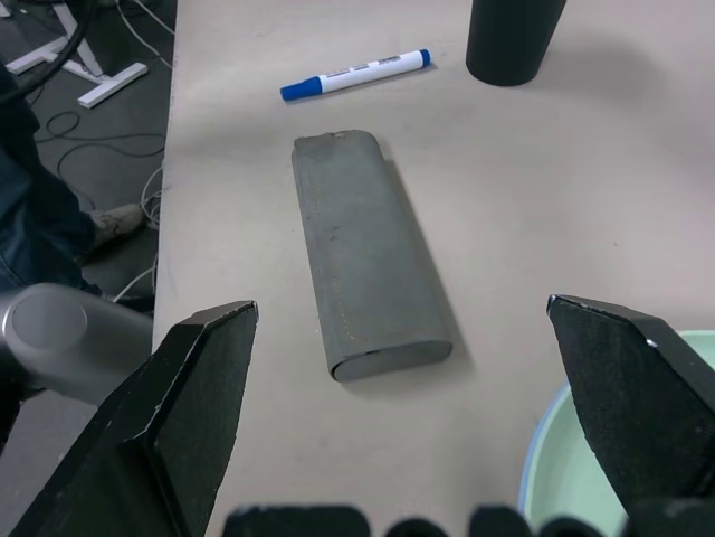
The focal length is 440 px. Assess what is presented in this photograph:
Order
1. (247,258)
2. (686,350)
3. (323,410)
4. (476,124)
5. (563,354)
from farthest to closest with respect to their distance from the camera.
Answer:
(476,124)
(247,258)
(323,410)
(563,354)
(686,350)

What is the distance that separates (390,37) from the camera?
37.6cm

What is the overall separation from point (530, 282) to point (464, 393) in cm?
7.3

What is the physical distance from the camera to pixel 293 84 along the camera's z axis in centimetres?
33.1

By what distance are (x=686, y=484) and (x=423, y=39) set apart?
0.383 metres

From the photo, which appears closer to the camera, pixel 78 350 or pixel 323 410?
pixel 323 410

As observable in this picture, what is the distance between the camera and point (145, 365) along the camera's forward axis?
0.071 metres

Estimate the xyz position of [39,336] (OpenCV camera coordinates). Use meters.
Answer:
(-0.252, 0.054, 0.350)

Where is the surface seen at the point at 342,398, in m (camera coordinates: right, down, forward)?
(-0.005, 0.061, 0.208)

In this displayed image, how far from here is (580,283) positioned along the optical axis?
23.8cm

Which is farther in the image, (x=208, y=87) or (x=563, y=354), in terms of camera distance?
(x=208, y=87)

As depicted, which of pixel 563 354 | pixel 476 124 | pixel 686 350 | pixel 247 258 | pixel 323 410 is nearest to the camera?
pixel 686 350

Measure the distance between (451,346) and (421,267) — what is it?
0.142 feet

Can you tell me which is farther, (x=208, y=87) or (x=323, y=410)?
(x=208, y=87)

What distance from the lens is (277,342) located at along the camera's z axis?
0.737 feet

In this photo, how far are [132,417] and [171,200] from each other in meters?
0.248

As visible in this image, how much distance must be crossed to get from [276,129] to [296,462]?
0.223 meters

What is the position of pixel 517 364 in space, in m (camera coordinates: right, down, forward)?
(0.080, 0.046, 0.214)

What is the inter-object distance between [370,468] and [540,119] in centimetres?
26.1

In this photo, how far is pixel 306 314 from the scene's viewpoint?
9.17 inches

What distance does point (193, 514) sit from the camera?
69mm

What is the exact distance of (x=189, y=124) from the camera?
0.324 m

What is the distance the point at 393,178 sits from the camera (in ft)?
0.921
